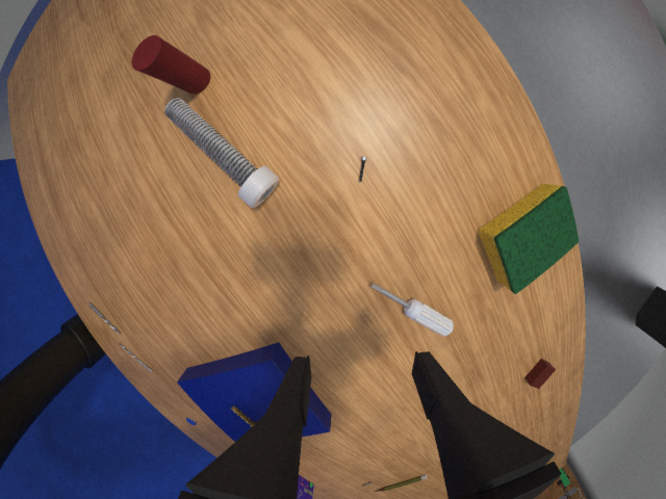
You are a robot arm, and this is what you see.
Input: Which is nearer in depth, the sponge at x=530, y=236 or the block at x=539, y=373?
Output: the sponge
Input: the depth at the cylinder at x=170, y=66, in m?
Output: 0.122 m
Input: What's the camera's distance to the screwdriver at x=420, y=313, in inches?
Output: 8.2 in
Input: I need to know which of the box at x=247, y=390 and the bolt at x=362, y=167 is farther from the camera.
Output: the box
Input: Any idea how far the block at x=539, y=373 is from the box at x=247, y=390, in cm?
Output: 35.4 cm
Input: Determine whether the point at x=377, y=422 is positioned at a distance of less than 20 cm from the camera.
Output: no
